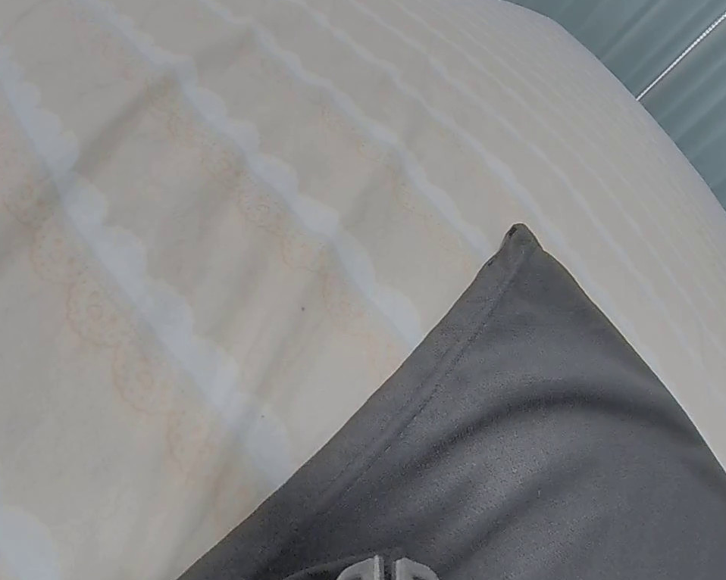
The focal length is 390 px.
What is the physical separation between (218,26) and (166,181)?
15.7cm

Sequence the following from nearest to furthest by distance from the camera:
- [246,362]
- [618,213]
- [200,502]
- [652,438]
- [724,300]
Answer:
[200,502] < [246,362] < [652,438] < [618,213] < [724,300]

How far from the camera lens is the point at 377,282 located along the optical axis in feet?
0.554

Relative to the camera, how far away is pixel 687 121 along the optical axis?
3.461ft

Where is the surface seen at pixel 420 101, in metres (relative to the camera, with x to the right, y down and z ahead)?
(0.039, -0.138, 0.278)

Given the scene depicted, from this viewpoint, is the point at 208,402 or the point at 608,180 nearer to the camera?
the point at 208,402

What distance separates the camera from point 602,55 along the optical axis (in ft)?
3.834

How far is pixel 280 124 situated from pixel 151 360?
0.139 meters

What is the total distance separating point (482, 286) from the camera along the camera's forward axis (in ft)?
0.628

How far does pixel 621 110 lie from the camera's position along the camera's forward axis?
65.6 cm

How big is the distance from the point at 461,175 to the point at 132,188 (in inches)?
7.21

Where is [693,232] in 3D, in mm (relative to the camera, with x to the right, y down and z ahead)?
(480, -107, 473)

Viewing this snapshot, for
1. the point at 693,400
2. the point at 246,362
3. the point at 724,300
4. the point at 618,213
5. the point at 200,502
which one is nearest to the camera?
the point at 200,502

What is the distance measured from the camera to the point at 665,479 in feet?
0.573

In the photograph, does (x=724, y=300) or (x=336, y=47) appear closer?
(x=336, y=47)

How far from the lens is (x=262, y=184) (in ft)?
0.566

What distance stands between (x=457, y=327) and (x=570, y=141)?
325 millimetres

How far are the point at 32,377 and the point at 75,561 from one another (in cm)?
5.4

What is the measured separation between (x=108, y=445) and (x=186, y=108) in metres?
0.157

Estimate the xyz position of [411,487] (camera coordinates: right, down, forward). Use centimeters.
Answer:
(1.6, 6.6, 12.0)

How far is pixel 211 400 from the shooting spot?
4.52 inches

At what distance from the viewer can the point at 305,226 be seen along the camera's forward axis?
0.169 m

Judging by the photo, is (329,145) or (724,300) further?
(724,300)
